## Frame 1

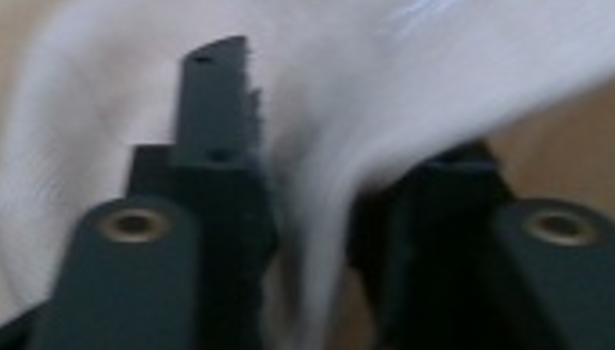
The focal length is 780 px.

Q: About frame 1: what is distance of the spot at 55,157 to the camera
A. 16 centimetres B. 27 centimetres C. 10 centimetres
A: C
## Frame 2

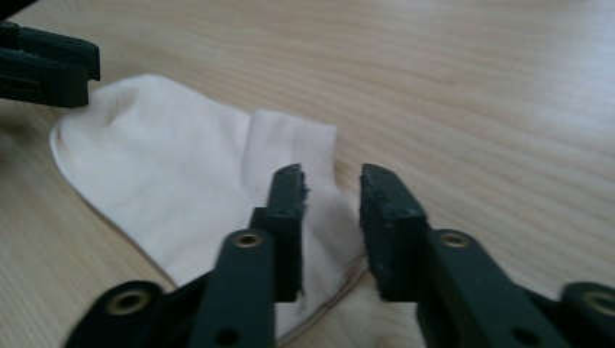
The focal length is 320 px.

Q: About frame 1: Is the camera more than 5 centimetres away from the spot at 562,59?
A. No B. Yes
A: B
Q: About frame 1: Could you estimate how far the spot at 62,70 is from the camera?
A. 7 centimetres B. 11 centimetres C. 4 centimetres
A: B
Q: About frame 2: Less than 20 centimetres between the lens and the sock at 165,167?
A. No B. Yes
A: B
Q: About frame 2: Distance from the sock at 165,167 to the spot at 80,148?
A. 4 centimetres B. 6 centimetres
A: B
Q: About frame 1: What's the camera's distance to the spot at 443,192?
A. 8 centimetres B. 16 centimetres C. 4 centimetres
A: A
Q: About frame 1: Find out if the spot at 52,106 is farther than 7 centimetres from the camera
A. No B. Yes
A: B
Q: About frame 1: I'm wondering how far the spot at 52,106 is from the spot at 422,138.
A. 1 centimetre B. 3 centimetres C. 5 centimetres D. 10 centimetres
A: C
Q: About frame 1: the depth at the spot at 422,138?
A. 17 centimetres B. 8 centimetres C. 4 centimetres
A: B
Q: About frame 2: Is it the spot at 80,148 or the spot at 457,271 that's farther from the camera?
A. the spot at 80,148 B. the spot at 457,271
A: A
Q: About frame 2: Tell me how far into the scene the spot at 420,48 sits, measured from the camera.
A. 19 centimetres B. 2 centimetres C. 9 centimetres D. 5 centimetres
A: A
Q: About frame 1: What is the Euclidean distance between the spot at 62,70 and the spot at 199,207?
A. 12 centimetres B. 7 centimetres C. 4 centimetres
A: C
